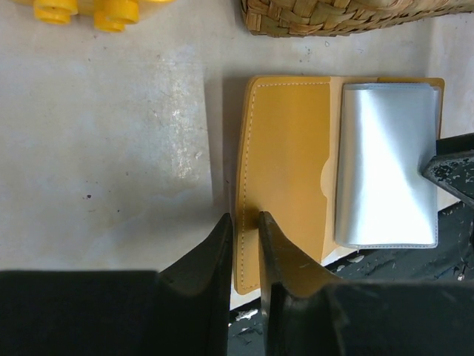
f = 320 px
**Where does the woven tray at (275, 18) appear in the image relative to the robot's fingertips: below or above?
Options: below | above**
above

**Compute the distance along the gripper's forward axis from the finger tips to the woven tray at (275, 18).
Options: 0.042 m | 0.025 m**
0.042 m

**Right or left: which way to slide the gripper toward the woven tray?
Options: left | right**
right

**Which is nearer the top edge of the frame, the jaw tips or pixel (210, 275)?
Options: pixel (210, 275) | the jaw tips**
the jaw tips

